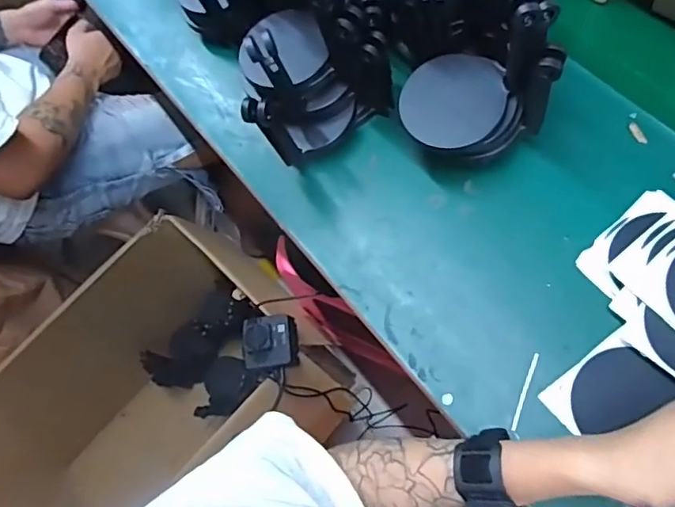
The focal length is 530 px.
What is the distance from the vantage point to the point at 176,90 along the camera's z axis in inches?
25.92

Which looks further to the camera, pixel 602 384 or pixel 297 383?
pixel 297 383

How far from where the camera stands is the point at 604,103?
0.53 metres

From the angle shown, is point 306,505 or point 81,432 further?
point 81,432

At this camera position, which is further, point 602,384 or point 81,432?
point 81,432

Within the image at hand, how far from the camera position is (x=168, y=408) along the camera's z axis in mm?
1273

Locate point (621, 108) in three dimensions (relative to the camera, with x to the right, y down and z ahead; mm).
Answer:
(289, -147, 519)

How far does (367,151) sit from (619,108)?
262mm

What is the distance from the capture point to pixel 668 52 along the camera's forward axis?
546 mm

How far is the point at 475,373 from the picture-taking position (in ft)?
1.53

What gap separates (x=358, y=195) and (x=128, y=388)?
0.98 metres

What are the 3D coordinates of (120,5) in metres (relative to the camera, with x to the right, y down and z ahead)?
(-0.298, -0.344, 0.759)

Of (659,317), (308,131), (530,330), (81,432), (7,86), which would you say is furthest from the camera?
(81,432)

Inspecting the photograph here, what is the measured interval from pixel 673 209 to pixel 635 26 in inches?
9.59

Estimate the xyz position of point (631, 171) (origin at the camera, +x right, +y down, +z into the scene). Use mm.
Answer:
(286, -80, 495)

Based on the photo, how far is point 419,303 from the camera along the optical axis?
49.9 centimetres

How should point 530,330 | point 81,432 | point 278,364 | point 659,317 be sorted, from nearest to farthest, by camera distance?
point 659,317, point 530,330, point 278,364, point 81,432

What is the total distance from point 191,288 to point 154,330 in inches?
5.05

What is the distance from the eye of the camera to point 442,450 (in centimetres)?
38.3

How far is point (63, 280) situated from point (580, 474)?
1.17 metres

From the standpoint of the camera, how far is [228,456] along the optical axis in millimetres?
378

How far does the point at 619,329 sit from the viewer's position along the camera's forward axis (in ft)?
1.43

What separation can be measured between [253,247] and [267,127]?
2.929 feet
